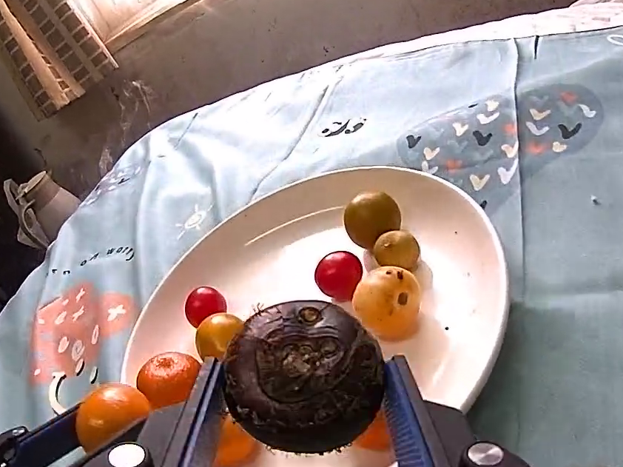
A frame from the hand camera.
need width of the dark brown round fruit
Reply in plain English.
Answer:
About 4.1 centimetres.
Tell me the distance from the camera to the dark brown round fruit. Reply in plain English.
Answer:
Maybe 11.0 centimetres.
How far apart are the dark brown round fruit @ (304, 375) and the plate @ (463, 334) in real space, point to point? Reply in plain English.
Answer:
It comes to 14.7 centimetres.
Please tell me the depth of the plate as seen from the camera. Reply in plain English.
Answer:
Looks like 23.0 centimetres.
